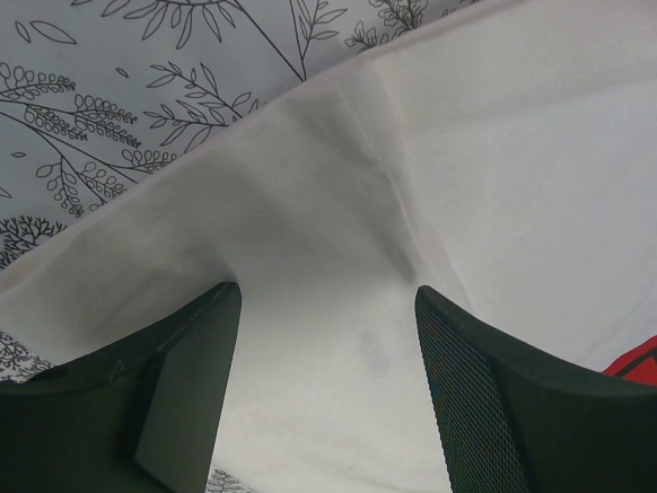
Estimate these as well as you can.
Operator: At what distance from the camera does the spot at (63,11) appear (cm)?
Robot: 10.1
Operator: I want the depth gap: how far behind the spot at (168,385) is the spot at (317,437) (cm)?
Robot: 11.3
Operator: Where along the depth axis is the spot at (71,8), counting from the camera (cm)?
Robot: 10.1
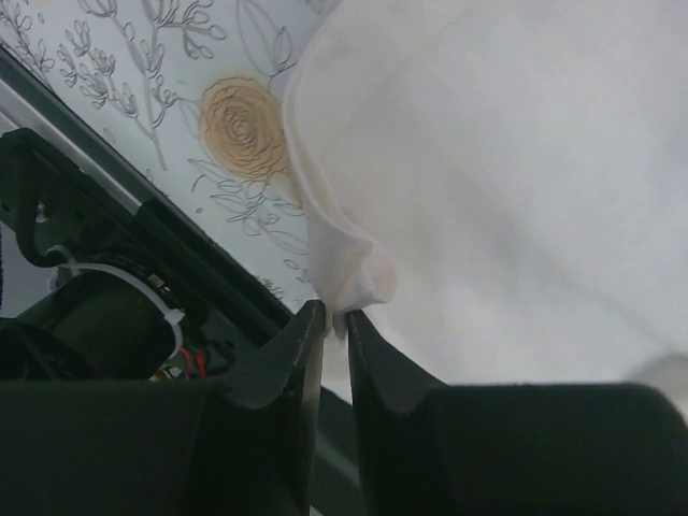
Operator: At what distance from the camera does the spot at (277,257) appear (cm)?
Robot: 18.8
Operator: Where along the depth axis is the spot at (124,108), counting from the camera (cm)?
Robot: 17.4
